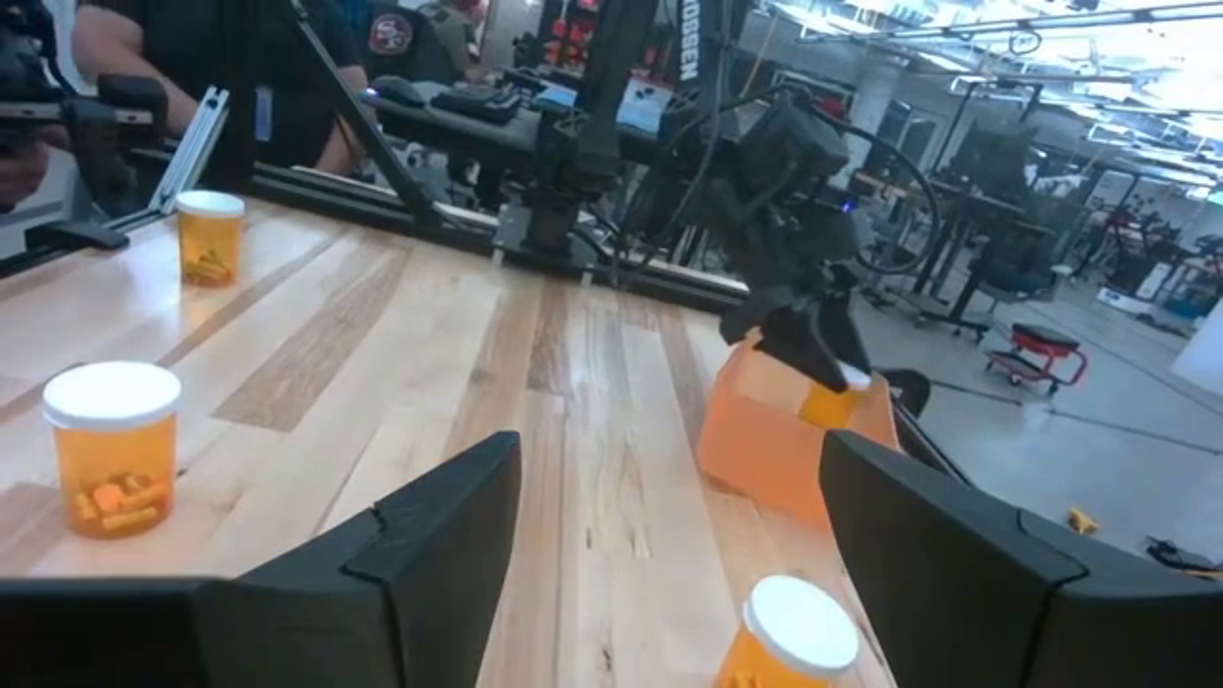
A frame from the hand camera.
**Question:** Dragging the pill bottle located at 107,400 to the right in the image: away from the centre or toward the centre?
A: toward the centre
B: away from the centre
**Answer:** A

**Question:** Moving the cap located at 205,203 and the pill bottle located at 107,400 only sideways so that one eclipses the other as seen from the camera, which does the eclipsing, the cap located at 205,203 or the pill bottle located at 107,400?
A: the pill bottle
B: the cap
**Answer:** A

